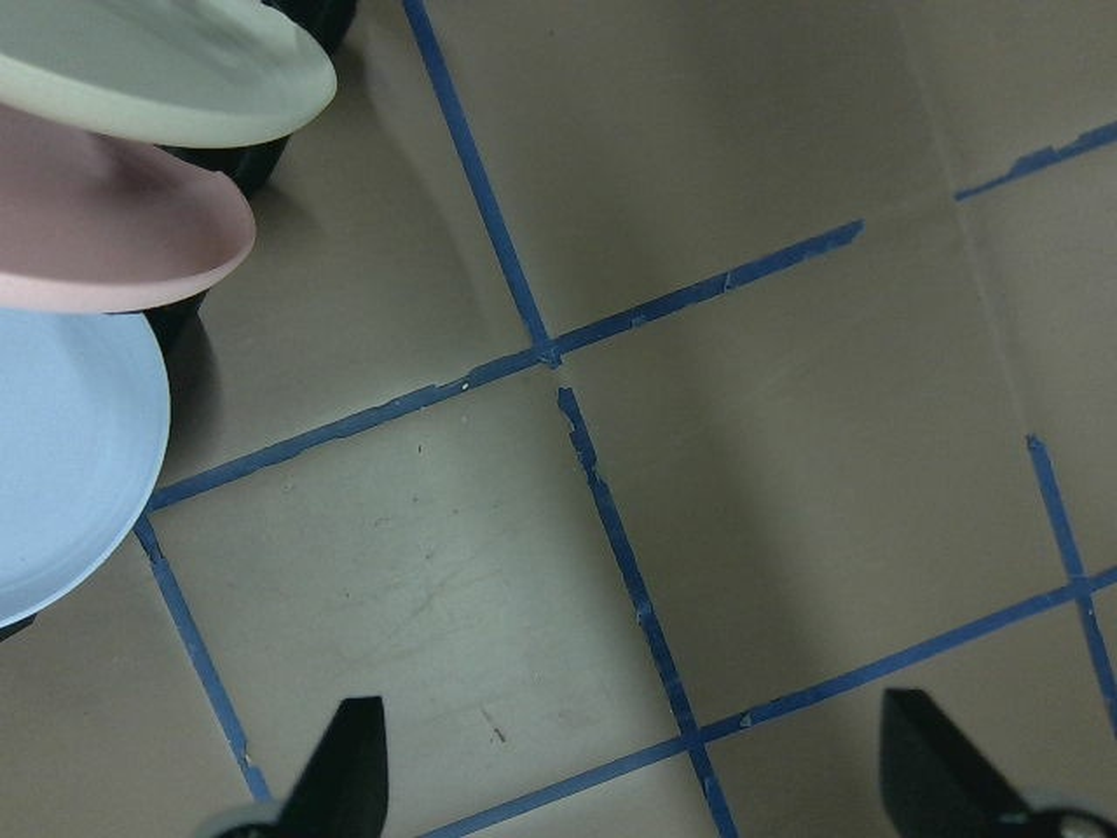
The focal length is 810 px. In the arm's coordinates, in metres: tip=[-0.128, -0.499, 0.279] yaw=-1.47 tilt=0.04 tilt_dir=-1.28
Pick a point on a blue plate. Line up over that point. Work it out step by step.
Blue plate: at (70, 454)
Spot straight below the gripper: (568, 474)
Offset right in the picture ≈ -0.262 m
Offset up in the picture ≈ 0.016 m
Picture right, in the arm's axes = (cos(yaw), sin(yaw)) = (cos(-1.47), sin(-1.47)) = (0.101, -0.995)
Picture up, in the arm's axes = (-sin(yaw), cos(yaw)) = (0.995, 0.101)
Move = offset right · picture right + offset up · picture up = -0.262 · (0.101, -0.995) + 0.016 · (0.995, 0.101) = (-0.011, 0.262) m
Goal = tip + move = (-0.128, -0.499) + (-0.011, 0.262) = (-0.139, -0.237) m
Distance to move = √((-0.011)² + 0.262²) = 0.262 m
Lined up to begin with (within 0.02 m)? 0.262 ≥ 0.02, so no
